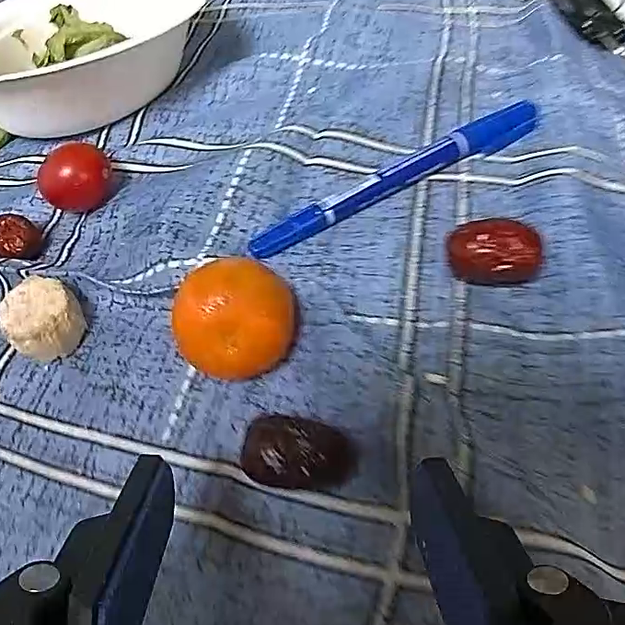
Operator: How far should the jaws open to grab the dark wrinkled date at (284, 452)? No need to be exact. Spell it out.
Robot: Seventeen millimetres
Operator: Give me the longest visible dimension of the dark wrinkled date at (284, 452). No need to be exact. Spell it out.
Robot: Twenty-seven millimetres
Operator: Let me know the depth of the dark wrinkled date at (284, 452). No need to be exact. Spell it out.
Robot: One hundred thirty-three millimetres
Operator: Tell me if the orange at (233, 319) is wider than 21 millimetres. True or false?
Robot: True
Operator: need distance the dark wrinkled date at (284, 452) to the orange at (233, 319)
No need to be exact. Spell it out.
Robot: Thirty-seven millimetres
